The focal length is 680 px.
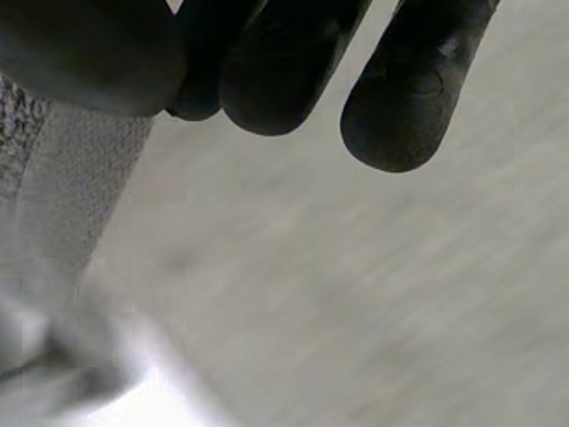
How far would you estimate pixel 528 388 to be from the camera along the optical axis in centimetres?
57.8

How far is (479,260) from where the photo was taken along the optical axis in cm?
57.5

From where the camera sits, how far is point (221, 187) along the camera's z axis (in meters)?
0.608

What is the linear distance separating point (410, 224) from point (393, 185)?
3.5 centimetres

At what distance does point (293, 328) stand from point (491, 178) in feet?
0.681

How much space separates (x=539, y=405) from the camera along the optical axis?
57.8 cm

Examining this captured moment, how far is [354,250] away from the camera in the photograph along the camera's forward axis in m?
0.592

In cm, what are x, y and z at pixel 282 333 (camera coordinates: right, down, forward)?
(-0.3, 10.6, 61.0)

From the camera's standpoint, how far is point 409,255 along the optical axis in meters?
0.584

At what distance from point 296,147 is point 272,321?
15.6cm

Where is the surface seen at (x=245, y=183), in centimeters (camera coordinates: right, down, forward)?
(-3.6, -2.7, 60.3)

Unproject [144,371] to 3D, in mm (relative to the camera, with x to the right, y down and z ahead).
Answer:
(-124, 139, 591)

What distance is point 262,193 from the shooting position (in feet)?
1.973

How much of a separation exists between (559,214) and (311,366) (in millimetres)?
236

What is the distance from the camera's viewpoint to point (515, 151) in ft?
1.844

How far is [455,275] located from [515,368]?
8.5 cm

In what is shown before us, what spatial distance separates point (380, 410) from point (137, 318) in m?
0.231

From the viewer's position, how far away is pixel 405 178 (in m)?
0.579
